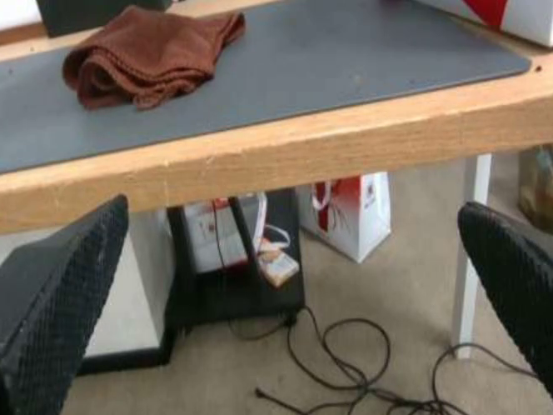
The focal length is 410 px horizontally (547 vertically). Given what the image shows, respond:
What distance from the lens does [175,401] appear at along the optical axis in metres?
1.173

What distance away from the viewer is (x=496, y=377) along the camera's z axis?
1082 mm

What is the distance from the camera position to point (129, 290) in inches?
46.28

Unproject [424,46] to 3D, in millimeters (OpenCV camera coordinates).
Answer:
(132, -109, 368)

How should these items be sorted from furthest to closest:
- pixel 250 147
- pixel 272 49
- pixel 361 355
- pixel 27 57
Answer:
pixel 361 355 > pixel 27 57 > pixel 272 49 > pixel 250 147

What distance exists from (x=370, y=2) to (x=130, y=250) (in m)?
0.842

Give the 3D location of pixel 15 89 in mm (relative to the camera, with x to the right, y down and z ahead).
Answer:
(-316, -107, 472)

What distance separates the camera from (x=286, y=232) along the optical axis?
148.3 cm

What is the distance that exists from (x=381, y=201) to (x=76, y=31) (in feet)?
3.618

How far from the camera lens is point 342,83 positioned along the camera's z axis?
330 mm

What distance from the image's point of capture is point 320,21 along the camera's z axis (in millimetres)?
499

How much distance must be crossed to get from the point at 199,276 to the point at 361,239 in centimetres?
58.1

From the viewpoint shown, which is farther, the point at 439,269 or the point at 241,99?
the point at 439,269

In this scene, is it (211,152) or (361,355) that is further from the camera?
(361,355)

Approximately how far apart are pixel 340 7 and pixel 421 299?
94.2 centimetres

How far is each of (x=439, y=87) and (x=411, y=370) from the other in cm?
95.8

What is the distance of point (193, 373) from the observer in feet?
4.042

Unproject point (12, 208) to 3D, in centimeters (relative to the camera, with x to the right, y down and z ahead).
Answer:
(-19.3, 0.1, 28.7)

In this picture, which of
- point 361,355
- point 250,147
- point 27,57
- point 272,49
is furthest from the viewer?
point 361,355

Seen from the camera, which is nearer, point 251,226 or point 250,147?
point 250,147

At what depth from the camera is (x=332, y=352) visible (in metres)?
1.214

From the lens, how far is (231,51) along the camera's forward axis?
0.452m

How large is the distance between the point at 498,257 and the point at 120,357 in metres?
1.317
